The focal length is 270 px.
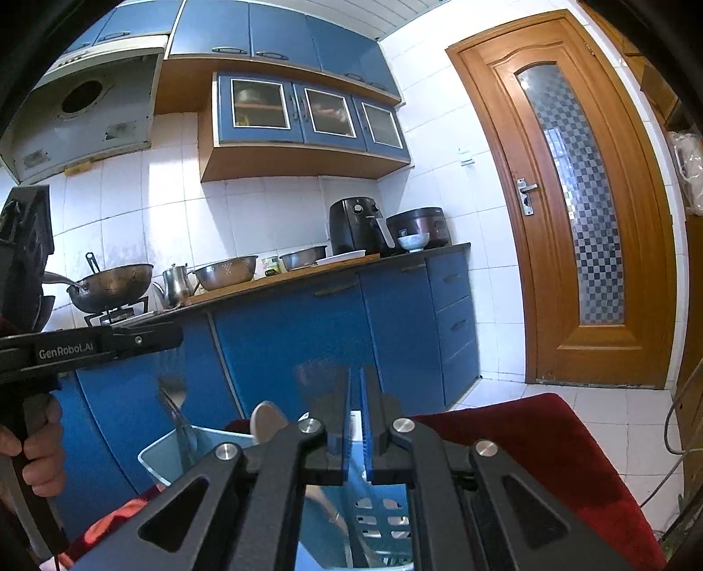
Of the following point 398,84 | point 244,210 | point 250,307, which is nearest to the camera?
point 250,307

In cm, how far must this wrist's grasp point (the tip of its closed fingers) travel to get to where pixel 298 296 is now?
60.9

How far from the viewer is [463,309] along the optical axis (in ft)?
4.292

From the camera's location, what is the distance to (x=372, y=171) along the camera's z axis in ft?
4.841

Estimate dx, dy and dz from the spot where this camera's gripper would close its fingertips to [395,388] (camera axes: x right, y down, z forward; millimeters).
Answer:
(158, 270, 829)

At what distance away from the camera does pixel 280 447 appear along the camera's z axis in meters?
0.068

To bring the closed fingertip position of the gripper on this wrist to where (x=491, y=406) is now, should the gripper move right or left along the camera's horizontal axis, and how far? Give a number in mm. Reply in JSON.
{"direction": "right", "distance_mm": 199}

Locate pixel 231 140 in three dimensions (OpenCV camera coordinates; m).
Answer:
(-0.433, -0.589, 0.763)

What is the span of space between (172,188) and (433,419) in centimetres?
123.5

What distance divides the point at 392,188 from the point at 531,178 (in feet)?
2.899

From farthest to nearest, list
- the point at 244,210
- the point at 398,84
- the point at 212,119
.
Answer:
the point at 398,84 > the point at 244,210 > the point at 212,119

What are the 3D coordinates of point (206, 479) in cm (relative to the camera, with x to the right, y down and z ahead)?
(-3.8, 4.6, 5.2)

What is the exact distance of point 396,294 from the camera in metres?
0.973

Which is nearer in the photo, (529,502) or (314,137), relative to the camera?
(529,502)

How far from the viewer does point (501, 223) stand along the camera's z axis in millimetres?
1155

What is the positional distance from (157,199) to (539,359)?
1.954 m

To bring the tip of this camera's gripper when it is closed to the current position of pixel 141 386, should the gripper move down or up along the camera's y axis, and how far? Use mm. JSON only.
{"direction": "down", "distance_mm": 146}

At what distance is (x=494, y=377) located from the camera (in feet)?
4.523

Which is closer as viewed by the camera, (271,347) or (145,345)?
(145,345)

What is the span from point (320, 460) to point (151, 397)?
24.11 inches

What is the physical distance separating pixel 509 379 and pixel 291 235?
4.631 feet

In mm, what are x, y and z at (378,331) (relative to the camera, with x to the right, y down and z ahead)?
(87, 89, 907)

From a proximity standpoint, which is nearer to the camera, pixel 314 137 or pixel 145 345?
pixel 145 345

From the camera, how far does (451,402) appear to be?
4.037ft

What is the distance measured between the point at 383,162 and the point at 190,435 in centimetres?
151.0

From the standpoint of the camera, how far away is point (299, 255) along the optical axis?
3.476ft

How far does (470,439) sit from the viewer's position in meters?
0.280
